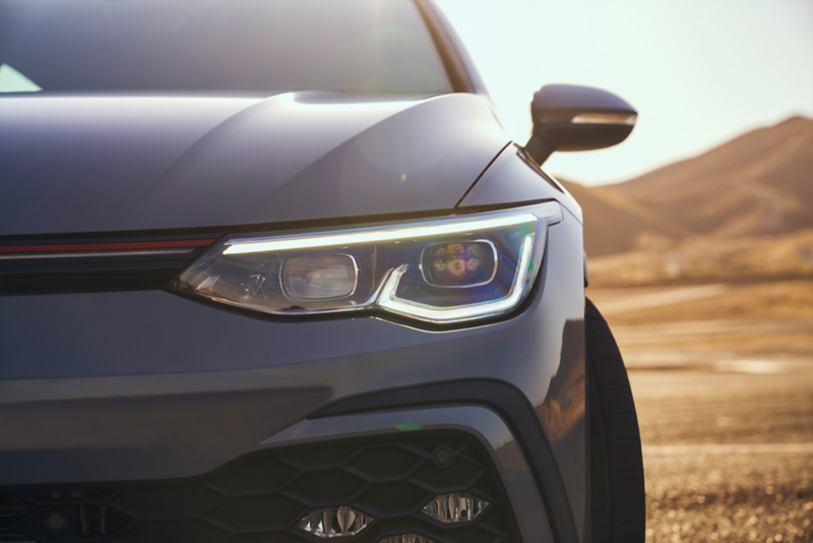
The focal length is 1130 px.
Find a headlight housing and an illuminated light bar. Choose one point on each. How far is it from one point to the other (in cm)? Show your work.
Headlight housing: pixel (383, 266), depth ≈ 166.9 cm
Illuminated light bar: pixel (372, 234), depth ≈ 167.2 cm
Offset across the image ≈ 5.1 cm
Depth offset = 167.2 - 166.9 = 0.3 cm
Total distance = sqrt(offset across the image^2 + depth offset^2) = sqrt(5.1^2 + 0.3^2) = 5.1 cm
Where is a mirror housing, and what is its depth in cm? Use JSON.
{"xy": [576, 120], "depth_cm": 232.3}
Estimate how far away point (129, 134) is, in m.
1.78
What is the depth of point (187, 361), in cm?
156.5
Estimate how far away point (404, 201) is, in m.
1.69
